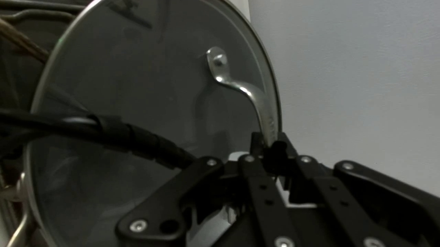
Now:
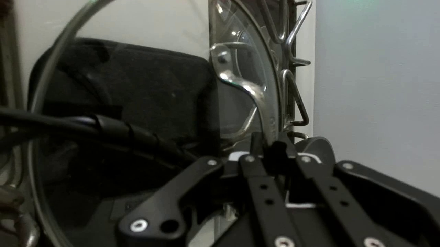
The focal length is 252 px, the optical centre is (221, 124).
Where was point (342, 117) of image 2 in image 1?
[291, 10]
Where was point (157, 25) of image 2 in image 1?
out of view
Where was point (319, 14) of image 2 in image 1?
out of view
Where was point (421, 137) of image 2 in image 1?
[407, 10]
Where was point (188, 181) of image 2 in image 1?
on the gripper
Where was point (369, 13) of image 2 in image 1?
out of view
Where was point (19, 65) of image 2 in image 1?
out of view
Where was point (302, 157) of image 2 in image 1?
on the gripper
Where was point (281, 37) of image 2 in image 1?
out of view
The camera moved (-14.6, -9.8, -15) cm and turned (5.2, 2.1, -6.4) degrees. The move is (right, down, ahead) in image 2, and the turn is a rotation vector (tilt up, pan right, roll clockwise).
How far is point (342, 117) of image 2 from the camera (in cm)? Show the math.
In image 1: (291, 10)
Lens distortion: small
With the camera's turn undone = (291, 10) rotated by (-5.2, -2.1, 6.4) degrees = (289, 45)
Parallax in y = 45 - 117 = -72 px
Pixels from centre = 45 - 124 = -79 px
Depth = (focal length * move down - pixels from centre * move ahead) / parallax = (252 * (-9.8) - (-79) * (-15)) / (-72) = (-2469.6 - 1185) / (-72) = -3654.6 / (-72) = 50.8 cm
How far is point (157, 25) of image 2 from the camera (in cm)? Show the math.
In image 1: out of view, so can't triangulate
Depth by eye: about 20.8 cm
